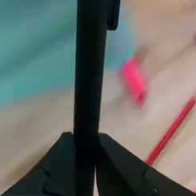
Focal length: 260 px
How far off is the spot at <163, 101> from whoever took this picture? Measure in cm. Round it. 32 cm or so.
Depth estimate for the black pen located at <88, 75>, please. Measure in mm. Approximately 91 mm.
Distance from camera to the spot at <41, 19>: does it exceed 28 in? no
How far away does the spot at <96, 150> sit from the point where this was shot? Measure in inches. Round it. Close to 4 in.
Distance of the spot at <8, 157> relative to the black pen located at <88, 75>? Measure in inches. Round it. Estimated: 8 in.
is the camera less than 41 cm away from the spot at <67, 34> yes
